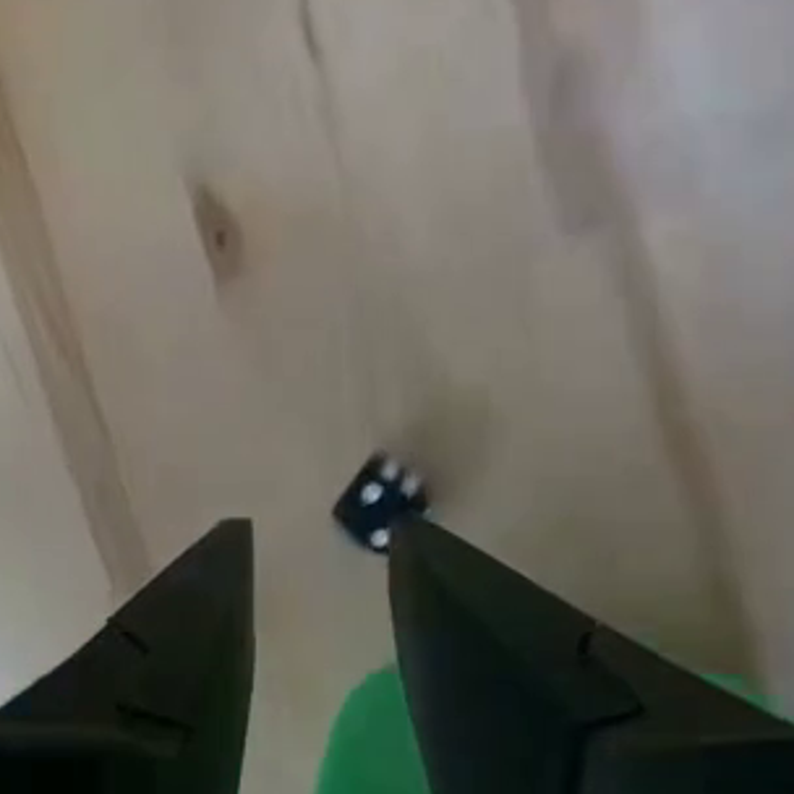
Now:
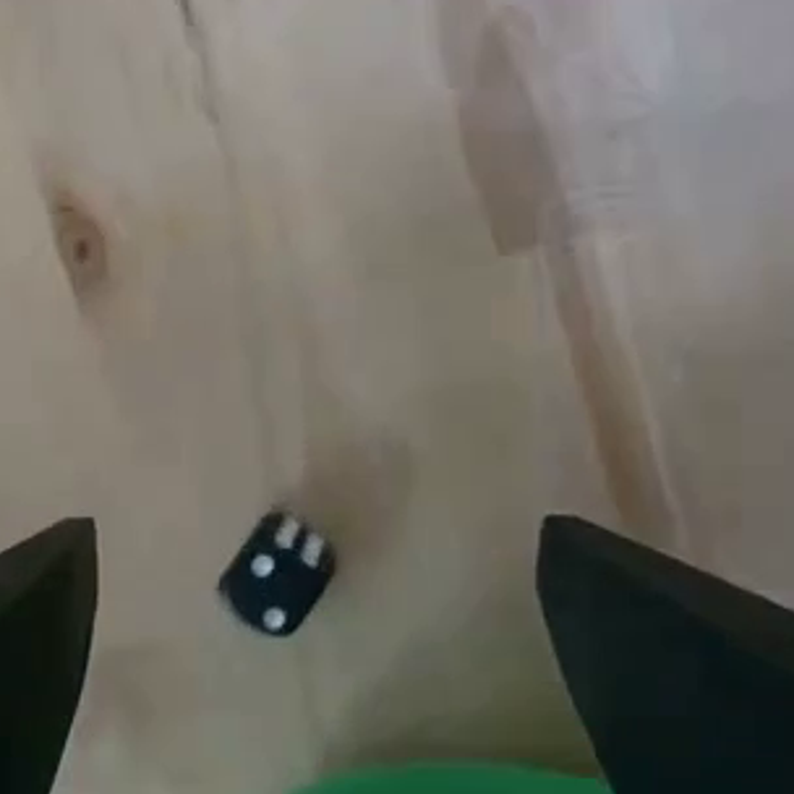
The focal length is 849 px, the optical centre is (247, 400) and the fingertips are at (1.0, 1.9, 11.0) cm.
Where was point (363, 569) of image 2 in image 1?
[453, 499]
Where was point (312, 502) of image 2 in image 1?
[409, 446]
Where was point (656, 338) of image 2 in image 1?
[693, 308]
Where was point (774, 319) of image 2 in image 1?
out of view
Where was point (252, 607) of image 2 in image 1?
[361, 529]
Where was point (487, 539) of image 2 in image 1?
[555, 475]
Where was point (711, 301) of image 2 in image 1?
[739, 279]
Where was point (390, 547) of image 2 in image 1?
[476, 481]
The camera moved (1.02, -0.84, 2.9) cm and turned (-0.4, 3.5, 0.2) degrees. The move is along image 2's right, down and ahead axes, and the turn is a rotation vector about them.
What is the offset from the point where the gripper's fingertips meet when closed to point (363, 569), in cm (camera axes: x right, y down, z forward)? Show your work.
Match in image 1: (453, 499)
Lens distortion: small
With the camera's turn undone = (453, 499) rotated by (0.4, -3.5, -0.2) degrees = (399, 491)
Shift in y = 491 − 569 = -78 px
Pixels from centre = 491 − 400 = 91 px
Depth = (focal length × move down − pixels from centre × move ahead) ÷ shift = (849 × (-0.84) − 91 × 2.9) ÷ (-78) = (-713.16 − 263.9) ÷ (-78) = -977.06 ÷ (-78) = 12.5 cm
Right of the camera = (x − centre x) × depth ÷ focal length = (363 − 247) × 12.5 ÷ 849 = 1.7 cm
Down from the camera = (y − centre y) × depth ÷ focal length = (569 − 400) × 12.5 ÷ 849 = 2.5 cm
From the fingertips = (right, down, depth) − fingertips = (1.7, 2.5, 12.5) − (1.0, 1.9, 11.0) = (0.7, 0.6, 1.5) cm
Between the fingers? maybe
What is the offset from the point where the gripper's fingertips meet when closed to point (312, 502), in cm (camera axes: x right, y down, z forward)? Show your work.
Match in image 1: (409, 446)
Lens distortion: small
With the camera's turn undone = (409, 446) rotated by (0.4, -3.5, -0.2) degrees = (356, 439)
Shift in y = 439 − 502 = -63 px
Pixels from centre = 439 − 400 = 39 px
Depth = (focal length × move down − pixels from centre × move ahead) ÷ shift = (849 × (-0.84) − 39 × 2.9) ÷ (-63) = (-713.16 − 113.1) ÷ (-63) = -826.26 ÷ (-63) = 13.1 cm
Right of the camera = (x − centre x) × depth ÷ focal length = (312 − 247) × 13.1 ÷ 849 = 1.0 cm
Down from the camera = (y − centre y) × depth ÷ focal length = (502 − 400) × 13.1 ÷ 849 = 1.6 cm
From the fingertips = (right, down, depth) − fingertips = (1.0, 1.6, 13.1) − (1.0, 1.9, 11.0) = (0.0, -0.3, 2.1) cm
Between the fingers? no
